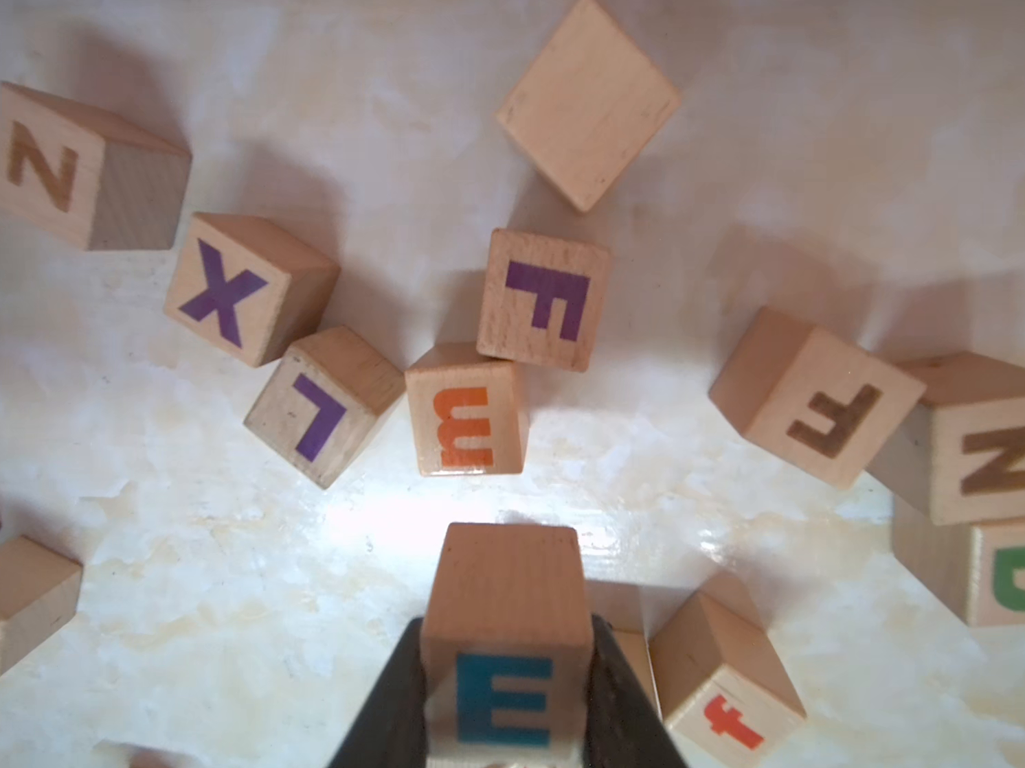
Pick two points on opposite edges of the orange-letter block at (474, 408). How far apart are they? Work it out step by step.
Physical size ≈ 3.1 cm
Edge pixels: (410, 410), (525, 407)
Size in pixels = √((525 - 410)² + (410 - 407)²) = 115 px
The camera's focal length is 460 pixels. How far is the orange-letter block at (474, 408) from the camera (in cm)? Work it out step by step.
Distance = focal length · physical size / size in pixels = 460 · 3.1 / 115 = 12.4 cm
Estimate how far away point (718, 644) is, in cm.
13.8
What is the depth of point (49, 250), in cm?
15.8
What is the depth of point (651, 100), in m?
0.099
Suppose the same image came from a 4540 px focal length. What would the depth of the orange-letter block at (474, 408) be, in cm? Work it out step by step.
Distance = focal length · physical size / size in pixels = 4540 · 3.1 / 115 = 122.4 cm
